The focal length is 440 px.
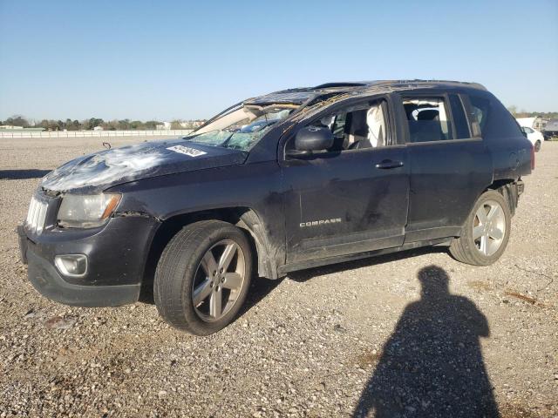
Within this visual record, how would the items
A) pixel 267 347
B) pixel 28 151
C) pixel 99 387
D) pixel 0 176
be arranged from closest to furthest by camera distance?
pixel 99 387
pixel 267 347
pixel 0 176
pixel 28 151

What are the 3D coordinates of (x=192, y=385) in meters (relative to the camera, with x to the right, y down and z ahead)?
(-0.52, 1.07, 2.66)

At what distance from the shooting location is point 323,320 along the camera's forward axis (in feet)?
11.5

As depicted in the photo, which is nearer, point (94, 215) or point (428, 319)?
point (94, 215)

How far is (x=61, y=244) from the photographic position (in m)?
2.85

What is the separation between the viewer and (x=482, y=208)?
15.4 ft

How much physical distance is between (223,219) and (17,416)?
1768 mm

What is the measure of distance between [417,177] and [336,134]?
0.91 metres

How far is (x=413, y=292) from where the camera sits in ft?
13.3

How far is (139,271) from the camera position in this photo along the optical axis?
2.98 meters

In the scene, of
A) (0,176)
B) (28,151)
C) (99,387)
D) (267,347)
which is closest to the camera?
(99,387)

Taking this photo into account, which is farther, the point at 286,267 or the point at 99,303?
the point at 286,267

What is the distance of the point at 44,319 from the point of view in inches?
136

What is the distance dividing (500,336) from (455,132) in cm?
208

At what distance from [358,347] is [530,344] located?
1.24m

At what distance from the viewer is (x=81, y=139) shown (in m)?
45.2

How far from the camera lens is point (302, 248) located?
3.54 meters

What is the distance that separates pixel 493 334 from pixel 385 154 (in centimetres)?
167

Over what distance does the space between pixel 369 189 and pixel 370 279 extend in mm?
1097

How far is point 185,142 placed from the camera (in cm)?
403

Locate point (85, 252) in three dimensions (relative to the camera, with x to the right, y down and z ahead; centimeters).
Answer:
(-123, 28, 280)

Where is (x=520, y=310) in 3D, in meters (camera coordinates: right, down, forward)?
(2.02, 0.85, 3.71)

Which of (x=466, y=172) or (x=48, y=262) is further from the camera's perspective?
(x=466, y=172)
